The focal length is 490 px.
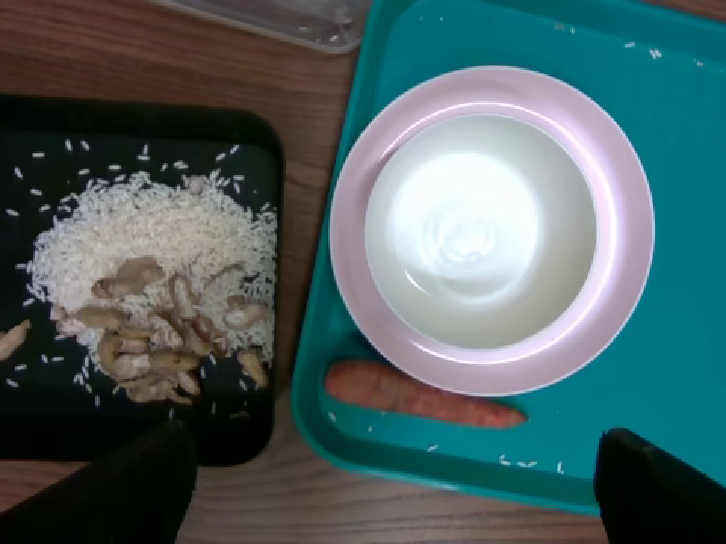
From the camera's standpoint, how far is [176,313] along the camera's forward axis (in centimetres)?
28.7

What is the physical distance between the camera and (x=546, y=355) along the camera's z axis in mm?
287

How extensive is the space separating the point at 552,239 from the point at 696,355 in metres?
0.12

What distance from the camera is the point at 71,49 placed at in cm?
29.1

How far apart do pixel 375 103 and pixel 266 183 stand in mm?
79

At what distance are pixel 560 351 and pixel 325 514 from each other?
177 mm

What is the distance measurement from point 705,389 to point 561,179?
0.549 feet

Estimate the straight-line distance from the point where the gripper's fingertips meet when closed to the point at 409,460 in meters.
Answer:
0.22

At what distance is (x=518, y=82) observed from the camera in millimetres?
272

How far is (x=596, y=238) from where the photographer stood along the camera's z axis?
285 mm

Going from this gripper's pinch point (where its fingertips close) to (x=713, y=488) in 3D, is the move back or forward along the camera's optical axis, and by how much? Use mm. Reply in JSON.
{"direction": "back", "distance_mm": 31}

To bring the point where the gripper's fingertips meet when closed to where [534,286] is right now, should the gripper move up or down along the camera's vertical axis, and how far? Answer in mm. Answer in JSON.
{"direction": "up", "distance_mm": 25}

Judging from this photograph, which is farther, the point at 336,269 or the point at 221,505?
the point at 221,505

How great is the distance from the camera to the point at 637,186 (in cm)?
27.2

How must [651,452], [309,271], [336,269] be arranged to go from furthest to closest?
1. [309,271]
2. [336,269]
3. [651,452]

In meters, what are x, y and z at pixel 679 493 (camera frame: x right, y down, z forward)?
(0.045, 0.031, 0.066)

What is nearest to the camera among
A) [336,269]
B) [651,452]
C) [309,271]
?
[651,452]

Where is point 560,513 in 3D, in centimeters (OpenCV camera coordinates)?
(12.8, 15.7, 30.9)

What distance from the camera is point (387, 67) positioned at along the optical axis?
0.944 feet

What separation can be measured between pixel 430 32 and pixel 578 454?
10.90 inches

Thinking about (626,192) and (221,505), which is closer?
(626,192)

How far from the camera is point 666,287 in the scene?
29.6 centimetres

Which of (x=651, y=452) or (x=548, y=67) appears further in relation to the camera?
(x=548, y=67)

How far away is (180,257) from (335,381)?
0.11 meters

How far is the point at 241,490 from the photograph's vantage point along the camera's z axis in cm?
30.8

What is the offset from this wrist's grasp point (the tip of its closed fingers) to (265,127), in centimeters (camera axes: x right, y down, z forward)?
(-5.8, -11.1, 17.3)

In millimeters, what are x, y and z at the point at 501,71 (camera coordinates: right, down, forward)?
(78, -112, 269)
